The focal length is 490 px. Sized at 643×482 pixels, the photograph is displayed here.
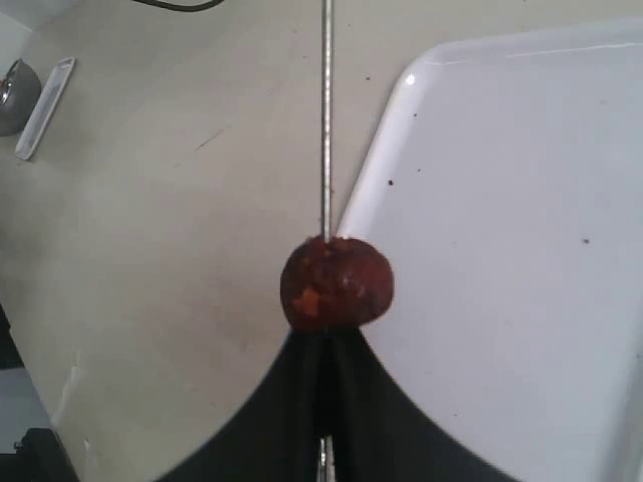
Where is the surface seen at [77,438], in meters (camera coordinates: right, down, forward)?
(-0.232, 0.207, 0.480)

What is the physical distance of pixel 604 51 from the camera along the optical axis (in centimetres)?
24.6

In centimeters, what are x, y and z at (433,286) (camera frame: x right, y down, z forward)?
(6.1, 3.5, 26.7)

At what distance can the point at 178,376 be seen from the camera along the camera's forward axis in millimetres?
402

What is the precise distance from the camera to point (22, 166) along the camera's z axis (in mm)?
1076

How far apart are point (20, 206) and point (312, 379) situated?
1.049 m

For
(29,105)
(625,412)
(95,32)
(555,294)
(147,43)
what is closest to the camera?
(625,412)

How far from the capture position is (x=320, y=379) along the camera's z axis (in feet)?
0.324

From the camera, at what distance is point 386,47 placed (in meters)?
0.368

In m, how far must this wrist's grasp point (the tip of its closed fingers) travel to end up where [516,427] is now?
0.137

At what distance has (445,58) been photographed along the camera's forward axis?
315mm

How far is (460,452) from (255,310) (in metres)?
0.306

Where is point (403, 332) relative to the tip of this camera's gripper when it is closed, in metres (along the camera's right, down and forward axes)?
(0.044, 0.026, 0.150)

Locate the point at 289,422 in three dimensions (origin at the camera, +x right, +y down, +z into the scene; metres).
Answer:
(-0.005, 0.030, 0.076)

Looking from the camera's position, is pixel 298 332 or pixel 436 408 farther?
pixel 436 408

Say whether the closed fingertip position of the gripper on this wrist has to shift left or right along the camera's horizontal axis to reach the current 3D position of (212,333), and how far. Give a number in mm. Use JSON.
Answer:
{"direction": "left", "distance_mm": 86}

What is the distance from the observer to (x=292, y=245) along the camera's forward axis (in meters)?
0.362

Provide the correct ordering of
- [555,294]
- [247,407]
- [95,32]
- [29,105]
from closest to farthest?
[247,407] → [555,294] → [95,32] → [29,105]

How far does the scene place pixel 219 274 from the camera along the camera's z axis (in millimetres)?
414

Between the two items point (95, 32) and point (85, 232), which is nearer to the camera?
point (85, 232)

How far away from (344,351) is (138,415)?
385mm

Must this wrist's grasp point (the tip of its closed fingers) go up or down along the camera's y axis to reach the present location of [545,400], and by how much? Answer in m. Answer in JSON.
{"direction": "down", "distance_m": 0.041}

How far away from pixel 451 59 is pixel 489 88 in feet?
0.128

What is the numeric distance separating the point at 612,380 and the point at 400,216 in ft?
0.456

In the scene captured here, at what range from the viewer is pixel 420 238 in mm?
283

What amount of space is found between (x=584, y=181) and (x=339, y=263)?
0.175 meters

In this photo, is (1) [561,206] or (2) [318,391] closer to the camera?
(2) [318,391]
